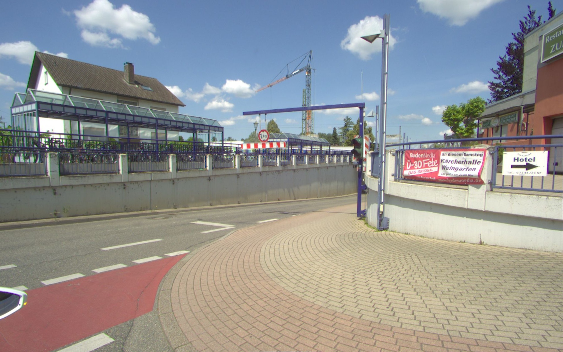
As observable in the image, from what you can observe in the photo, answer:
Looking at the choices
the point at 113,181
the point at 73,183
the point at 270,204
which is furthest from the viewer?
the point at 270,204

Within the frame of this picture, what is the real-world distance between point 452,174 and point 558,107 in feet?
26.6

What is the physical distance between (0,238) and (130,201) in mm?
5326

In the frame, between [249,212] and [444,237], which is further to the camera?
[249,212]

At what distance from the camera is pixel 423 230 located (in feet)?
21.7

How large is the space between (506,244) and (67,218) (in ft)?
42.7

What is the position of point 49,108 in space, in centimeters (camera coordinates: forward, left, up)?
(1233, 994, 301)

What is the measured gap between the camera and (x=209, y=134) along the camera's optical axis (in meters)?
22.2

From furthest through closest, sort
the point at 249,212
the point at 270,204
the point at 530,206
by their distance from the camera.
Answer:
1. the point at 270,204
2. the point at 249,212
3. the point at 530,206

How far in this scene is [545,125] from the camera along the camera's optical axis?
10.9m

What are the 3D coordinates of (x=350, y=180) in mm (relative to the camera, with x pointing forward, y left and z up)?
(40282, -9604, 117)

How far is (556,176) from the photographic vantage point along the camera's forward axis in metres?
4.61

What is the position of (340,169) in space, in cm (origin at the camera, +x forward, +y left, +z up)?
(3625, -743, 148)

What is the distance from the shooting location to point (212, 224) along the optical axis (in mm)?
10951

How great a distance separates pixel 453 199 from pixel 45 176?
1253cm

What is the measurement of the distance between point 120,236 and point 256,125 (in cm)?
2268

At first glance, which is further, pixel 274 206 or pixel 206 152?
pixel 274 206

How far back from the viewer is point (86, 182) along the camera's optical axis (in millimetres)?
11261

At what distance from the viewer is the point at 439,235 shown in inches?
245

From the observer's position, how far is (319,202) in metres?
25.5

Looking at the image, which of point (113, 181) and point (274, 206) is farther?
point (274, 206)

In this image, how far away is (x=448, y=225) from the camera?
603 centimetres

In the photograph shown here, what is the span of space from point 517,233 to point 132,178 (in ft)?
43.8
